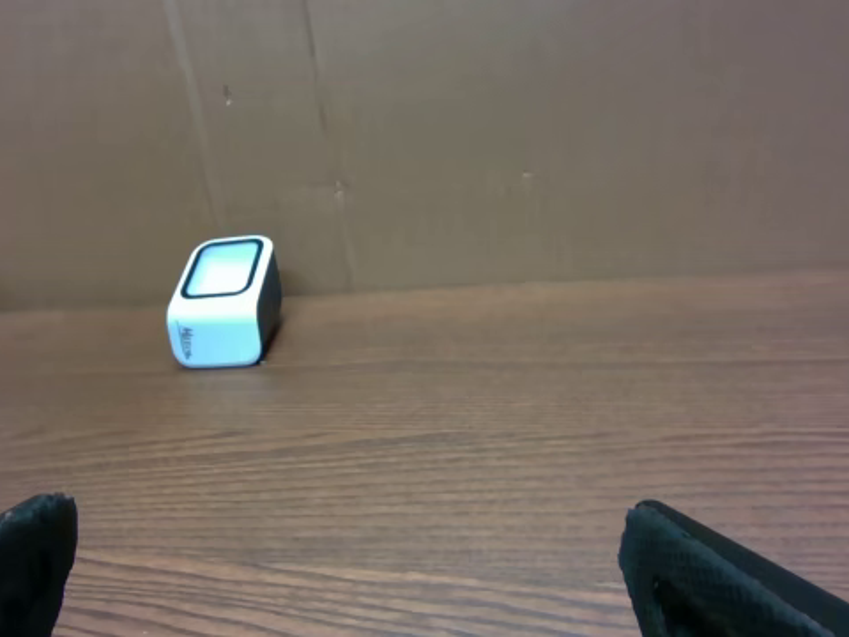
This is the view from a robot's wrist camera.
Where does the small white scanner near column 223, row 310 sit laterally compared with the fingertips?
Left: 116 millimetres
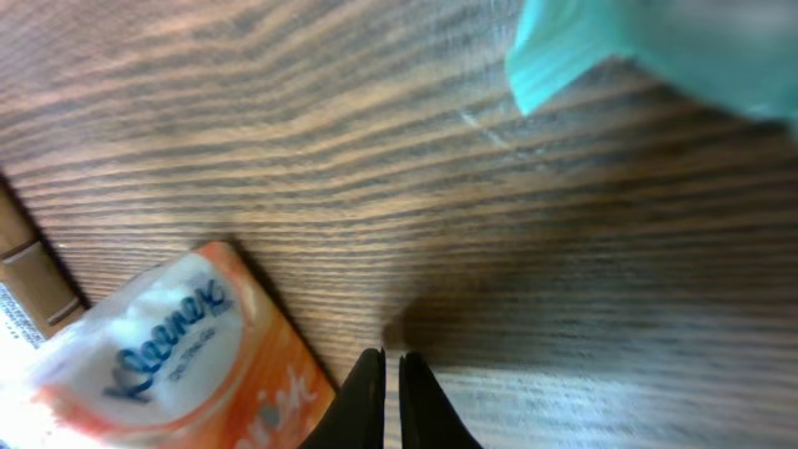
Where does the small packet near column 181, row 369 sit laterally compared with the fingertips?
Left: 44 millimetres
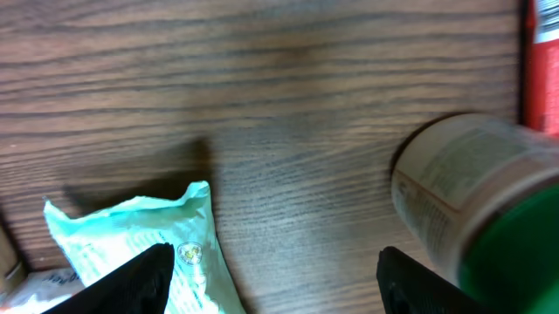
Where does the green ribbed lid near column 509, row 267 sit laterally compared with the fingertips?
Right: 68 millimetres
